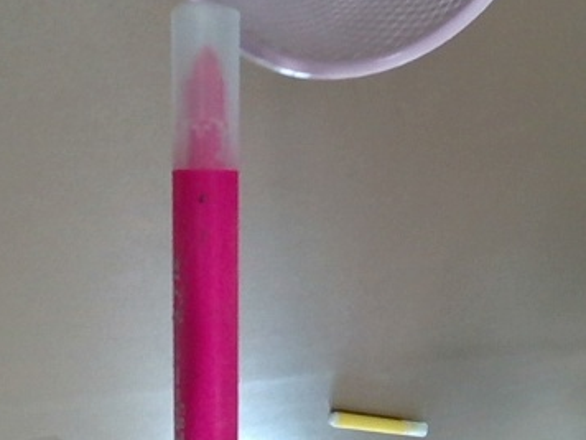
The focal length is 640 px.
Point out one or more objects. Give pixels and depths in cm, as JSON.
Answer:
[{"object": "magenta pen", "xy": [206, 290], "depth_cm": 13.6}]

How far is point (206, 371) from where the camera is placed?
0.447ft

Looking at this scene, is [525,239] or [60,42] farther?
[525,239]

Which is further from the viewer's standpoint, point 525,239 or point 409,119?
point 525,239

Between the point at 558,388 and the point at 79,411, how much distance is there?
1.603 ft

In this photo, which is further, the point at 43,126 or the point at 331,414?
the point at 331,414

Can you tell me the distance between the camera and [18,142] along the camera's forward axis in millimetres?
315

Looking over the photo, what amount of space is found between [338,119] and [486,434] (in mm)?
576

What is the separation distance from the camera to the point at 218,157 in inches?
5.36

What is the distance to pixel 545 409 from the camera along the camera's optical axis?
0.723 meters

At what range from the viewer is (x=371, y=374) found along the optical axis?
0.591 metres

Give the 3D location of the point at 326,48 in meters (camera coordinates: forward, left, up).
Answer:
(0.189, -0.009, 0.049)

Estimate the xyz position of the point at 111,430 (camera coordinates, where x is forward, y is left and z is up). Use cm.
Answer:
(62.3, 18.5, -21.4)

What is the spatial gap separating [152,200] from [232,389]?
0.236 m

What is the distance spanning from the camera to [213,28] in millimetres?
139

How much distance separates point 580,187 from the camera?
404mm

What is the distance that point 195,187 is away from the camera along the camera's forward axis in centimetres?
13.6

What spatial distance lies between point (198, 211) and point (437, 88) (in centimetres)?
22.0
